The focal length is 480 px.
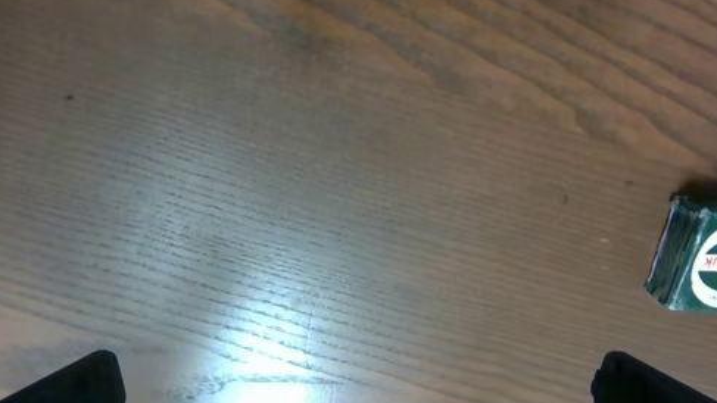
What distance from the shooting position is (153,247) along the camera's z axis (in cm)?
25.4

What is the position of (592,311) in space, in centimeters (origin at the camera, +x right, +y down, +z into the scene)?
(14.4, 6.8, 29.3)

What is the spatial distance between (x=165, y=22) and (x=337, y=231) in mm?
133

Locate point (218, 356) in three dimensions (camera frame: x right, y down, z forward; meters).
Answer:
(-0.082, 0.091, 0.276)

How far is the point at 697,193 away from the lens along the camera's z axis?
278 millimetres

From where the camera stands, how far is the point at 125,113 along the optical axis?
0.767 feet

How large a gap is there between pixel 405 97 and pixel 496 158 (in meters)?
0.060

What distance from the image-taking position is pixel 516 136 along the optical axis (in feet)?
0.843

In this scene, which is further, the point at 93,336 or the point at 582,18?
the point at 93,336

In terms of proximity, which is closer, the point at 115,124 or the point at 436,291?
the point at 115,124

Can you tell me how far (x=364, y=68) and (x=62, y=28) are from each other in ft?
0.467

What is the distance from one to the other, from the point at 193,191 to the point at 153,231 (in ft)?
0.102

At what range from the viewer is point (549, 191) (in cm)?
26.8

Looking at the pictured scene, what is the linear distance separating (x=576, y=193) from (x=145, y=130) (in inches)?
9.19

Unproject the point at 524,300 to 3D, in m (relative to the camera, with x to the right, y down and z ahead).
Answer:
(0.100, 0.060, 0.286)

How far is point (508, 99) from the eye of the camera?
0.251 m

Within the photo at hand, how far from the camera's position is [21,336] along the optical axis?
260 millimetres

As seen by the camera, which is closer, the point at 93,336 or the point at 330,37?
the point at 330,37

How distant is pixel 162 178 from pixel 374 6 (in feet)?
0.448

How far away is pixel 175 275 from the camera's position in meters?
0.260

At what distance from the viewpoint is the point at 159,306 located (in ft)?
0.864
